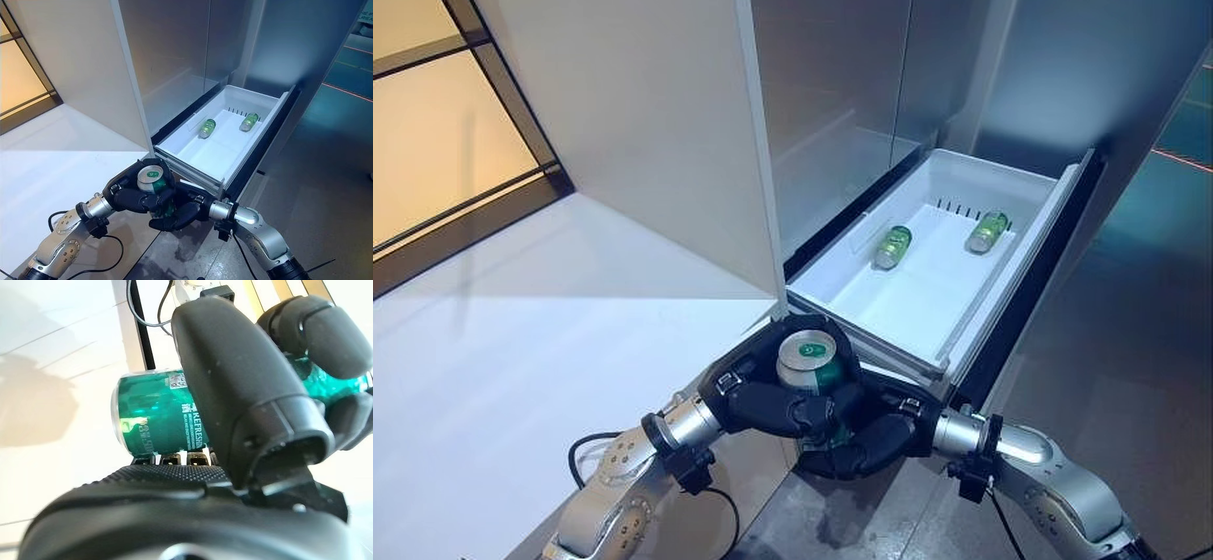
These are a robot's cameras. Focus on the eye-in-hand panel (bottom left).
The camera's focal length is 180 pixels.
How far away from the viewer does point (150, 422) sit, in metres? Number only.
0.104
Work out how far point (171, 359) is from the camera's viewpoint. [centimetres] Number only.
35.2
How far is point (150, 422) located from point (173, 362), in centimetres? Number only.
27.1
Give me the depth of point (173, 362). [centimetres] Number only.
35.1
